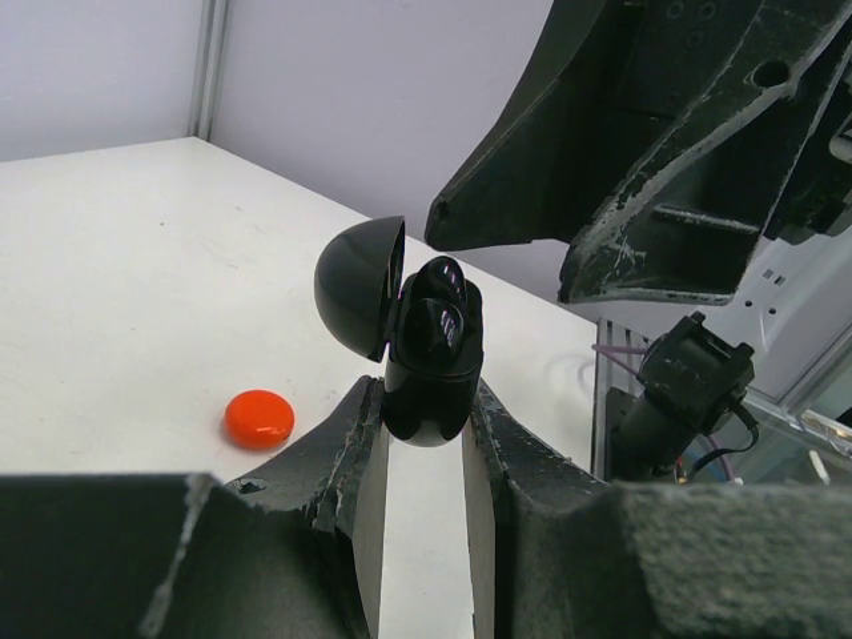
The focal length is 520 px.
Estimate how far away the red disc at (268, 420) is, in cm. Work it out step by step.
True span ~ 4.7 cm
Opposite edges: (225, 420), (293, 420)
Apparent span = 293 - 225 = 68 px
Distance = focal length * true span / apparent span = 520 * 4.7 / 68 = 35.9 cm
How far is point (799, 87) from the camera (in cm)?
14.4
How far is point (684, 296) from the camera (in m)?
0.153
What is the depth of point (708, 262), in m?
0.158
